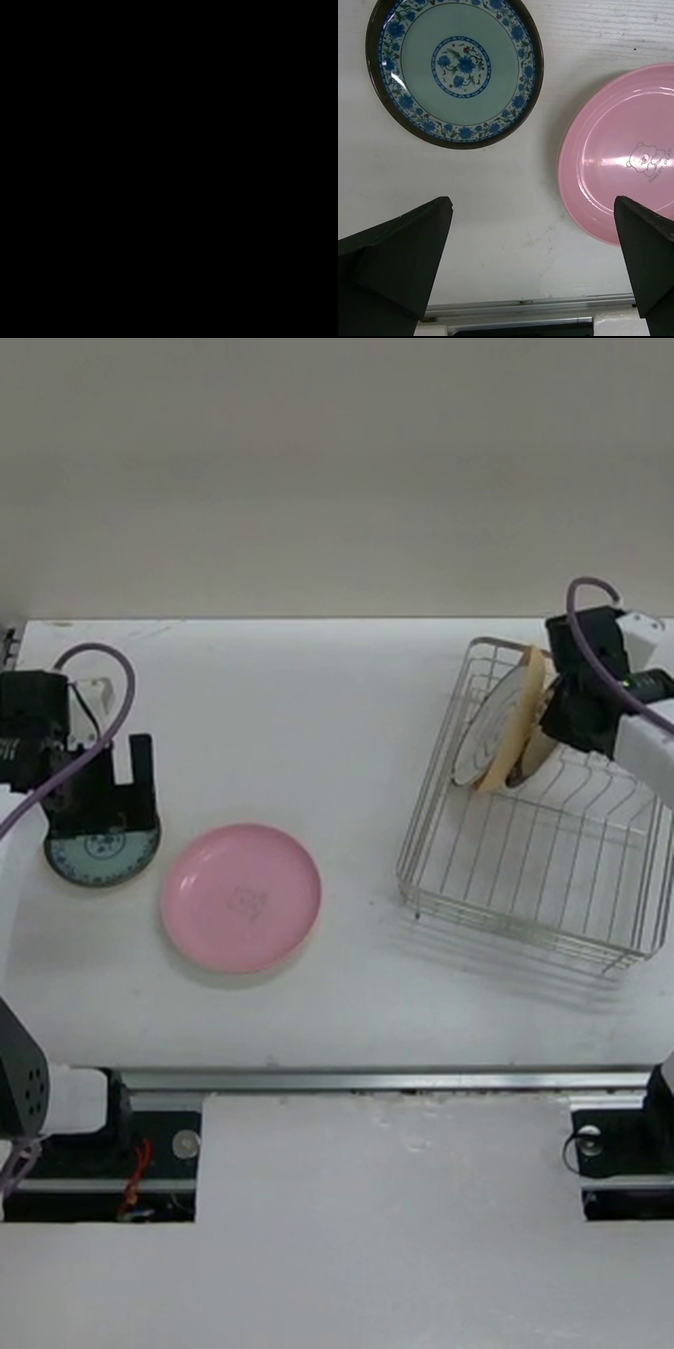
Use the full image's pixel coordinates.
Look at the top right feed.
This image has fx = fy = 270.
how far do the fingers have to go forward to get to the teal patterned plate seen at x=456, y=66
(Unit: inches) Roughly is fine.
6 inches.
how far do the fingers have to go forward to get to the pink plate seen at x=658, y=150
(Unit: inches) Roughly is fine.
5 inches.
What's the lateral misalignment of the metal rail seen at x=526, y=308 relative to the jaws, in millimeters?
15 millimeters to the left.
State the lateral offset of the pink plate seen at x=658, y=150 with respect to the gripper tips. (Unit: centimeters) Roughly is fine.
13 centimeters to the right.
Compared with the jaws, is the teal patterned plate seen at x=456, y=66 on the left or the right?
Left.
